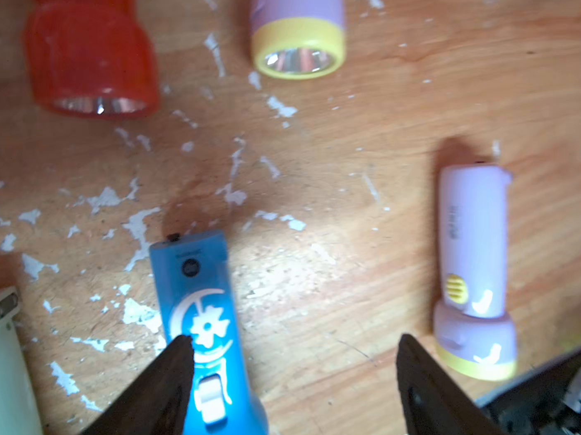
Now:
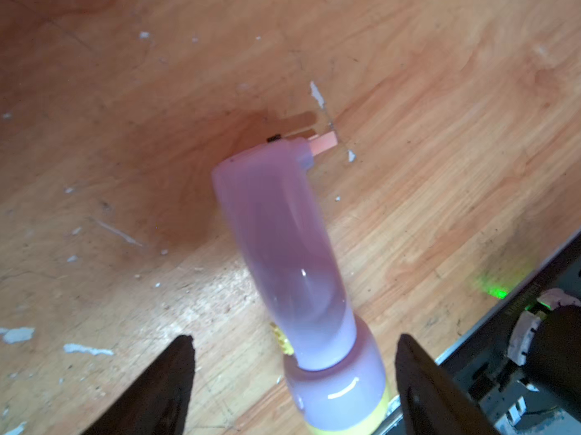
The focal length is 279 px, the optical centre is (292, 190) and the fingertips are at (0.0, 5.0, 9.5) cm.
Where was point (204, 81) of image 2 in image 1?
[444, 117]
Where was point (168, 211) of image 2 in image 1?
[398, 184]
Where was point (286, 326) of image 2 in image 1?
[471, 278]
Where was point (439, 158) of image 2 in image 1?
[551, 220]
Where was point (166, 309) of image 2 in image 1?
[372, 248]
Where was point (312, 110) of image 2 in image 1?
[491, 156]
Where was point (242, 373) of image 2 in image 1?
[394, 319]
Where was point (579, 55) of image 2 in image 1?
out of view
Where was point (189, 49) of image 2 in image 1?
[443, 97]
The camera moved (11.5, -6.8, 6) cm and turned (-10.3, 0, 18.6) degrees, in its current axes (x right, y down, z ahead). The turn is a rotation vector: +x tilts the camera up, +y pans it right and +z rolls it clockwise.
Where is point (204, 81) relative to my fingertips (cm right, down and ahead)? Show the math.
Match in image 1: (444, 117)
Lens distortion: small
Corrected for the turn = (444, 117) rotated by (10.3, 0, -18.6) degrees = (414, 11)
Shift in x = 414 - 204 = 210 px
Pixels from centre = 414 - 292 = 122 px
Depth = (focal length · move right - pixels from centre · move ahead) / shift = (279 · 11.5 - 122 · 6) / 210 = (3208.5 - 732) / 210 = 2476.5 / 210 = 11.8 cm
Right of the camera ≈ -3.7 cm
Down from the camera ≈ -4.3 cm
Offset = (right, down, depth) - fingertips = (-3.7, -4.3, 11.8) - (0.0, 5.0, 9.5) = (-3.7, -9.3, 2.3) cm
Would the fingertips close on that exact spot? no
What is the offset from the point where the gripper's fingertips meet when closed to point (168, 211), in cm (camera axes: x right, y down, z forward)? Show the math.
Match in image 1: (398, 184)
Lens distortion: small
Corrected for the turn = (398, 184) rotated by (10.3, 0, -18.6) degrees = (385, 99)
Shift in x = 385 - 168 = 217 px
Pixels from centre = 385 - 292 = 93 px
Depth = (focal length · move right - pixels from centre · move ahead) / shift = (279 · 11.5 - 93 · 6) / 217 = (3208.5 - 558) / 217 = 2650.5 / 217 = 12.2 cm
Right of the camera = (x - centre x) · depth / focal length = (168 - 292) · 12.2 / 279 = -5.4 cm
Down from the camera = (y - centre y) · depth / focal length = (211 - 190) · 12.2 / 279 = 0.9 cm
Offset = (right, down, depth) - fingertips = (-5.4, 0.9, 12.2) - (0.0, 5.0, 9.5) = (-5.4, -4.1, 2.7) cm
Would the fingertips close on that exact spot? no
